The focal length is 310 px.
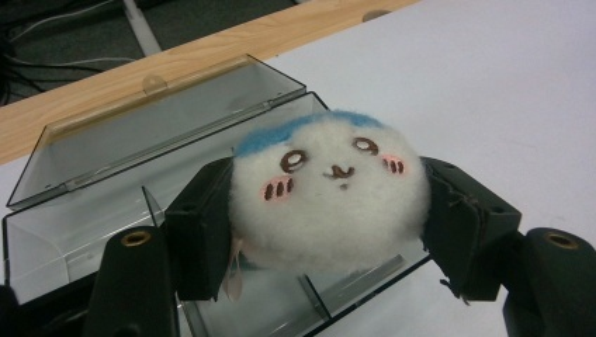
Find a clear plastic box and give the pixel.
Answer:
[90, 211]

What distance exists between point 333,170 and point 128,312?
0.158 ft

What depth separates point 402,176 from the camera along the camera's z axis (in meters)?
0.08

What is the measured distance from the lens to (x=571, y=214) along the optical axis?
200 mm

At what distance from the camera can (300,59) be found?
288mm

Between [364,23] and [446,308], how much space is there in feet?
0.91

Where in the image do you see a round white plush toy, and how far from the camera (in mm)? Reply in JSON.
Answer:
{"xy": [331, 191], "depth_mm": 70}

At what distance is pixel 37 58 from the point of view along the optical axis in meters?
1.32

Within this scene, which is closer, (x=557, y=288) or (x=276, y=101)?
(x=557, y=288)

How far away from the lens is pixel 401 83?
0.885 ft

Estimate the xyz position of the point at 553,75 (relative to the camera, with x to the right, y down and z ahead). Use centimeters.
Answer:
(23.3, -8.6, 27.6)

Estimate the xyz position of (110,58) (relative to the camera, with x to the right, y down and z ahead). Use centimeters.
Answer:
(-81.0, -47.8, 130.5)

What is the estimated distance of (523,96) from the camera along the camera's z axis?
0.26 m

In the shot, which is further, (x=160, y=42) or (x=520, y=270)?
(x=160, y=42)

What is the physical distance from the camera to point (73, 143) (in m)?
0.23

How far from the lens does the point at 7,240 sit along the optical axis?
14.5 centimetres

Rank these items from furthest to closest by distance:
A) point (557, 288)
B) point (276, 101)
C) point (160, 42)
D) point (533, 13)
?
point (160, 42) > point (533, 13) > point (276, 101) > point (557, 288)

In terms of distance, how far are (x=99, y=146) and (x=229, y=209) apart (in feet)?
0.67

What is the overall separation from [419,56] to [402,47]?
0.02 metres
